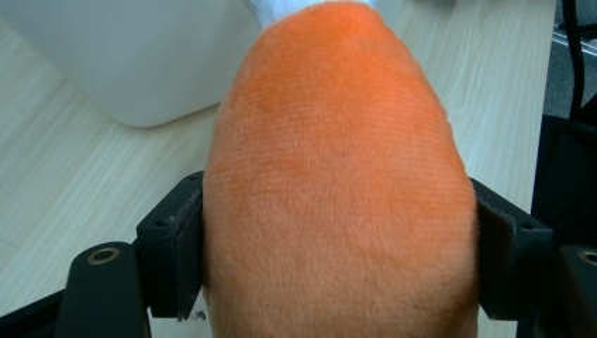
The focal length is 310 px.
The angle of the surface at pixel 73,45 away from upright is 4 deg.
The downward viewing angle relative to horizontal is 70 deg.
